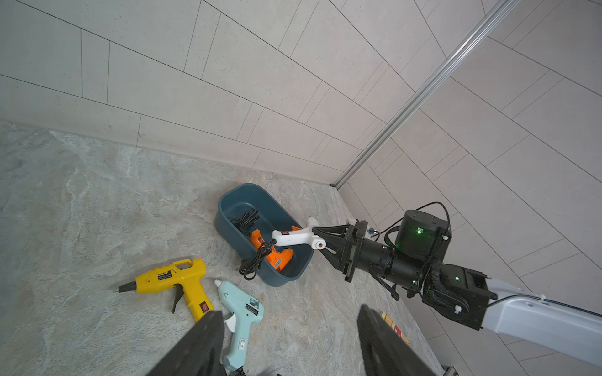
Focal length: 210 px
Would the gripper have to move left or right to meet the storage box near (228, 227)? Return JSON. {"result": "left"}
how far do I still have to push forward to be even with the storage box near (228, 227)
In cm, please. A rough figure will do. Return JSON. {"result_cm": 31}
Tell me the distance from the viewpoint to the orange glue gun near (277, 257). In cm, please. A rough figure will do. Return JSON. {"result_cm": 50}
Would a move to the left bring the gripper in line with the orange glue gun near (277, 257)? Return JSON. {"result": true}
How far in front of the tool tip does the white glue gun near (293, 237) sit along the gripper's pointing direction, ignoring sideways offset in cm? A rough figure will do. Return JSON. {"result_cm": 30}
